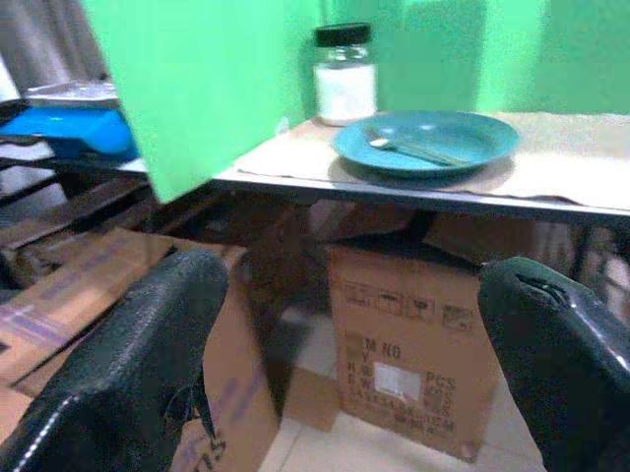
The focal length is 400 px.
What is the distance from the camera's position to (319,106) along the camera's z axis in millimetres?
687

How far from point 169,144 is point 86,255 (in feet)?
1.23

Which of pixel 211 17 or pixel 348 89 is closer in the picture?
pixel 211 17

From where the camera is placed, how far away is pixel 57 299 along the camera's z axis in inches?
24.93

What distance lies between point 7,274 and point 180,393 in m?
1.30

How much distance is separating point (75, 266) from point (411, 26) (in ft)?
2.29

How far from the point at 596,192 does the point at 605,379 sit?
0.45 m

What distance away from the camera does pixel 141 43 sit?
1.391 feet

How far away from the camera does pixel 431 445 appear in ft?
2.83

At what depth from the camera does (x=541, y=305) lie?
0.07 m

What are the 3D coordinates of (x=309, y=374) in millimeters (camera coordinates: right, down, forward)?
(-24, 351, 1015)

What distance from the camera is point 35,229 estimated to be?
1042 mm

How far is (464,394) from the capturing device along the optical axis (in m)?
0.75

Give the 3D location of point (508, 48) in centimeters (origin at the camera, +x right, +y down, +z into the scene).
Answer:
(28.8, -28.4, 60.7)

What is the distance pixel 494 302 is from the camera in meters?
0.09

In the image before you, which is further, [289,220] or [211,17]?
[289,220]

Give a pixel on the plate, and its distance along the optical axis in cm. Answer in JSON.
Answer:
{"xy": [425, 144], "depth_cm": 55.1}

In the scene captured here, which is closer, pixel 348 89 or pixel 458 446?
pixel 348 89
